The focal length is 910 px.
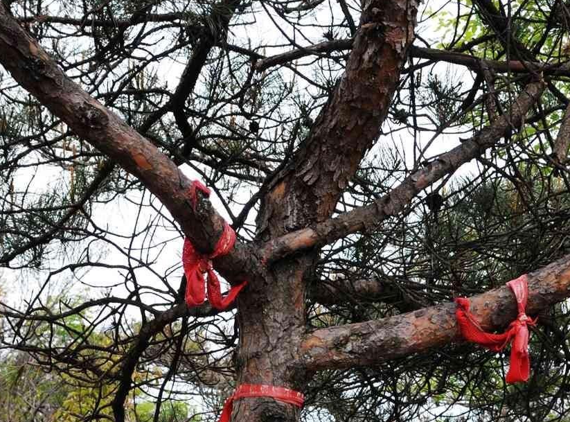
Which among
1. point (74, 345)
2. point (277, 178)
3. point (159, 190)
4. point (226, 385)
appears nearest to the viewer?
point (159, 190)

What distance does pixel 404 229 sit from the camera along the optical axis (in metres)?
3.02

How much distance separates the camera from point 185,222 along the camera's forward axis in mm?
2327

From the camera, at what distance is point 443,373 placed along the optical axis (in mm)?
3382

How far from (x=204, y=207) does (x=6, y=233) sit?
1.06 metres

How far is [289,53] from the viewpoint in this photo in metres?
3.12

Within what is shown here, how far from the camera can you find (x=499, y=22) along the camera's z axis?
3055mm

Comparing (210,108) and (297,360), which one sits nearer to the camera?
(297,360)

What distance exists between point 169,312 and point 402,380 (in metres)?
1.39

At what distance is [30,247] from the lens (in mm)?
3139

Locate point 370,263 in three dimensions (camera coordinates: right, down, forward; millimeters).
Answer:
(291, 178, 3064)

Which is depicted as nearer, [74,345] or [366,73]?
[366,73]

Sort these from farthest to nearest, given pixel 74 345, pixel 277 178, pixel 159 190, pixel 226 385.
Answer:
pixel 226 385
pixel 74 345
pixel 277 178
pixel 159 190

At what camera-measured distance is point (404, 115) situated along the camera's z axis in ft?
10.8

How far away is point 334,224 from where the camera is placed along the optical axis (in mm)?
2592

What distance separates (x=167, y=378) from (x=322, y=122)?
98cm

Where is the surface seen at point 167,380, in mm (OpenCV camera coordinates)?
(-383, 555, 3004)

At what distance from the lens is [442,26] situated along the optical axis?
490cm

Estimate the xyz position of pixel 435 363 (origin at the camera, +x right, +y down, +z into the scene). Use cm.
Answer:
(54, 55, 323)

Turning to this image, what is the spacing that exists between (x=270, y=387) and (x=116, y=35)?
118cm

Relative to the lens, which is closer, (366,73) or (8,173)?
(366,73)

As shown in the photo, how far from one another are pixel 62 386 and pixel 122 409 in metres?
1.34

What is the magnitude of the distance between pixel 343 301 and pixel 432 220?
413 millimetres
